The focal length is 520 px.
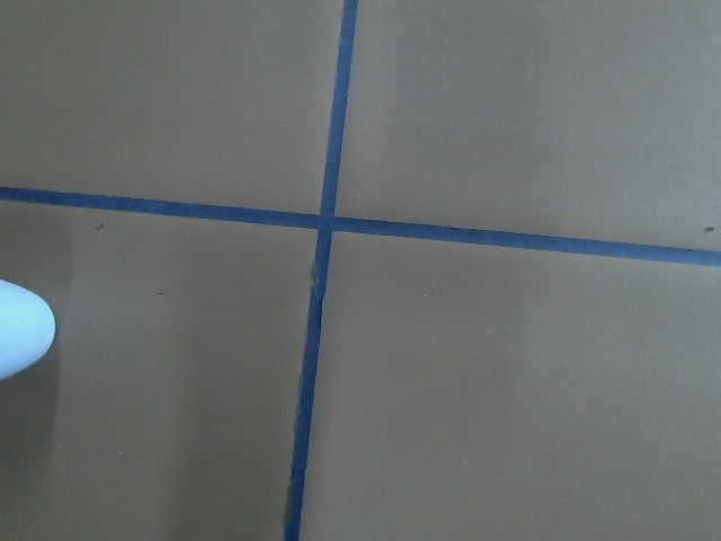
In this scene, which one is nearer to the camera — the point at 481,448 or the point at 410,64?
the point at 481,448

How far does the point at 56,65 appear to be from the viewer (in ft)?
1.241

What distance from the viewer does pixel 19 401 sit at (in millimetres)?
359

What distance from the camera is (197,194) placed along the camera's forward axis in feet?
1.202

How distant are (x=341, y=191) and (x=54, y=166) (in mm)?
207

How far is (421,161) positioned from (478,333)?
0.124m

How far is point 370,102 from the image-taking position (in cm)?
36.7

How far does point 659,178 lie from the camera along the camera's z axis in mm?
356

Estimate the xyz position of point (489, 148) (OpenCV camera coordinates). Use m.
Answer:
(0.089, -0.084, 0.362)

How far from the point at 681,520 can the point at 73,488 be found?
1.326 feet

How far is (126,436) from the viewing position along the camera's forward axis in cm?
35.4

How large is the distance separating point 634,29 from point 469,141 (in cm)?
14.2

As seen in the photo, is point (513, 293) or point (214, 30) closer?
point (513, 293)

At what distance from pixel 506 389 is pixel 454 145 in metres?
0.170

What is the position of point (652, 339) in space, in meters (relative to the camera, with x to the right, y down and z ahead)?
(0.194, 0.047, 0.348)

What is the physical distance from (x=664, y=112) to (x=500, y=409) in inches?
9.21

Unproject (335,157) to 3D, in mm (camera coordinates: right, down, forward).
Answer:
(-19, -78, 365)

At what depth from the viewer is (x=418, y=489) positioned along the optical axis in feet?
1.130

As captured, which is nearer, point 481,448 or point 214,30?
point 481,448

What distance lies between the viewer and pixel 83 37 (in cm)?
37.9

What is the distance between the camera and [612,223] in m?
0.355
